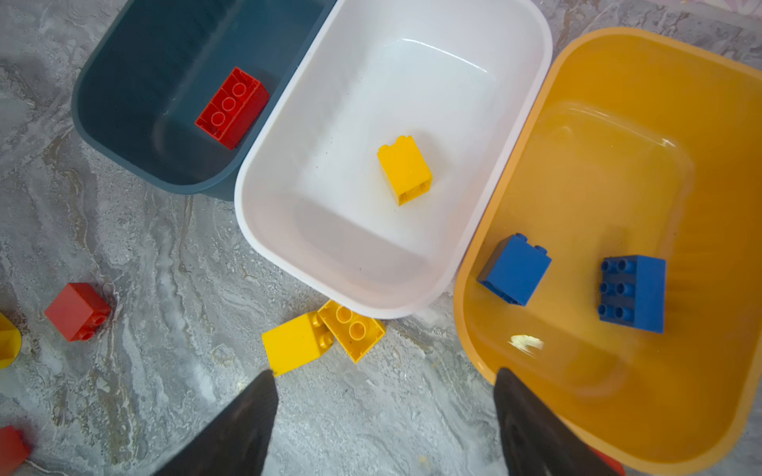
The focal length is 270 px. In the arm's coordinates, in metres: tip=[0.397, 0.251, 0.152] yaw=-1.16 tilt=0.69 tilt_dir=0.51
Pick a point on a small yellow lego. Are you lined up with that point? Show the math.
Small yellow lego: pixel (300, 339)
Going straight down, the gripper lands at: (393, 332)
Error right in the picture ~ -0.069 m
Error up in the picture ~ -0.001 m
Picture right, in the arm's axes = (cos(yaw), sin(yaw)) = (cos(-1.16), sin(-1.16)) = (0.399, -0.917)
Picture up, in the arm's axes = (-sin(yaw), cos(yaw)) = (0.917, 0.399)
Move = error right * picture right + error up * picture up = -0.069 * (0.399, -0.917) + (-0.001) * (0.917, 0.399) = (-0.028, 0.063) m
New position = tip + move = (0.397, 0.251) + (-0.028, 0.063) = (0.369, 0.314) m
Distance to move = sqrt((-0.028)**2 + 0.063**2) = 0.069 m
Lined up (within 0.02 m)? 0.069 >= 0.02, so no
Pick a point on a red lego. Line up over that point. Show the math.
Red lego: pixel (236, 104)
Going straight down, the gripper lands at: (393, 332)
Error right in the picture ~ -0.141 m
Error up in the picture ~ 0.191 m
Picture right, in the arm's axes = (cos(yaw), sin(yaw)) = (cos(-1.16), sin(-1.16)) = (0.399, -0.917)
Picture up, in the arm's axes = (-sin(yaw), cos(yaw)) = (0.917, 0.399)
Move = error right * picture right + error up * picture up = -0.141 * (0.399, -0.917) + 0.191 * (0.917, 0.399) = (0.119, 0.206) m
New position = tip + move = (0.397, 0.251) + (0.119, 0.206) = (0.516, 0.457) m
Distance to move = sqrt(0.119**2 + 0.206**2) = 0.238 m
Already lined up (within 0.02 m)? 0.238 >= 0.02, so no
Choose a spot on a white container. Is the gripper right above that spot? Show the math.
White container: pixel (430, 70)
Going straight down, the gripper lands at: (393, 332)
Error right in the picture ~ 0.039 m
Error up in the picture ~ 0.228 m
Picture right, in the arm's axes = (cos(yaw), sin(yaw)) = (cos(-1.16), sin(-1.16)) = (0.399, -0.917)
Picture up, in the arm's axes = (-sin(yaw), cos(yaw)) = (0.917, 0.399)
Move = error right * picture right + error up * picture up = 0.039 * (0.399, -0.917) + 0.228 * (0.917, 0.399) = (0.225, 0.055) m
New position = tip + move = (0.397, 0.251) + (0.225, 0.055) = (0.622, 0.306) m
Distance to move = sqrt(0.225**2 + 0.055**2) = 0.232 m
Lined up (within 0.02 m)? 0.232 >= 0.02, so no
